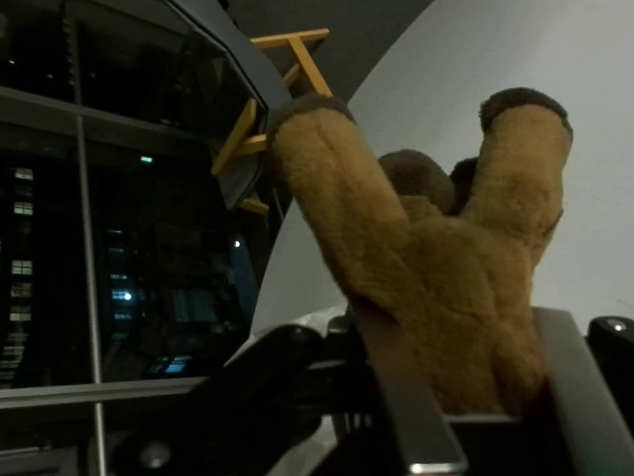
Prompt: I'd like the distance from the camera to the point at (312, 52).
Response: Roughly 2286 mm.

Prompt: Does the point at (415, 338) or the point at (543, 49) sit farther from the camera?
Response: the point at (543, 49)

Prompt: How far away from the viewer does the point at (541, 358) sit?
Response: 103 mm, roughly.

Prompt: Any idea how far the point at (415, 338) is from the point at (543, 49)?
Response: Around 312 mm.

